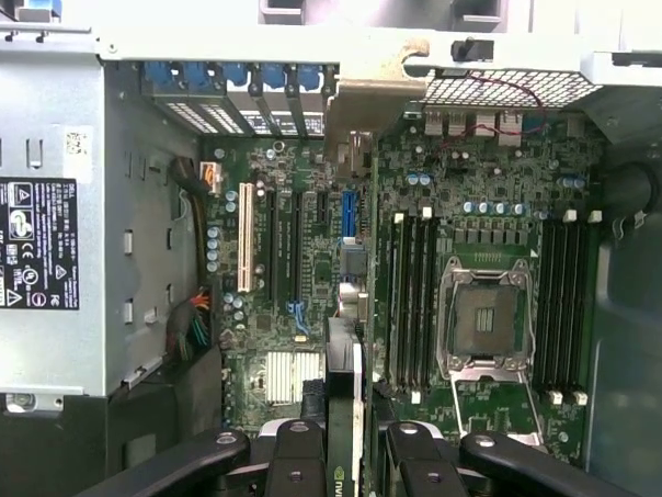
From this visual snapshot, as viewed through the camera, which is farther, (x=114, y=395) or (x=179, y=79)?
(x=179, y=79)

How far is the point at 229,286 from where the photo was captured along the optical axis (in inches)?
13.85

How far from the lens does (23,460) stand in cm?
21.1

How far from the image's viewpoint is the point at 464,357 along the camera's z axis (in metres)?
0.357

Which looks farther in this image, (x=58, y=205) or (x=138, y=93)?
(x=138, y=93)

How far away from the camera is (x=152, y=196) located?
26.7 cm

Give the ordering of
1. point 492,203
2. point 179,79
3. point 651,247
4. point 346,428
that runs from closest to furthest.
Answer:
point 346,428 → point 179,79 → point 651,247 → point 492,203

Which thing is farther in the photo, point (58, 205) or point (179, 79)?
point (179, 79)

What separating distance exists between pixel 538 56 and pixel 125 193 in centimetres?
21.7

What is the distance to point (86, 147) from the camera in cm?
20.6

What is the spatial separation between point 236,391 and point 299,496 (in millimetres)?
302

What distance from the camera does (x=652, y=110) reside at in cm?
24.9

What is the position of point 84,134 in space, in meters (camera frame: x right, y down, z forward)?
(-0.118, -0.055, 0.205)

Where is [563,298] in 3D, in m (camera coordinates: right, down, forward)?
(0.192, 0.042, 0.354)

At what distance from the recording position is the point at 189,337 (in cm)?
30.7

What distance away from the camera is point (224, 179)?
0.351 meters

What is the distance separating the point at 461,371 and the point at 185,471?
30.3 centimetres

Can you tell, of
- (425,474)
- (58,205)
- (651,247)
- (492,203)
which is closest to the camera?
(425,474)

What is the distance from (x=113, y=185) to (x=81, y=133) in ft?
0.092

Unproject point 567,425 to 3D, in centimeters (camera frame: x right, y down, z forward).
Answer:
(20.1, 15.0, 36.2)

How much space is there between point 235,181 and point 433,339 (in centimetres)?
20.8

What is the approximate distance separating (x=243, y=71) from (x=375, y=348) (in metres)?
0.233

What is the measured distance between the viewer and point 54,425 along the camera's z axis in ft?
0.690
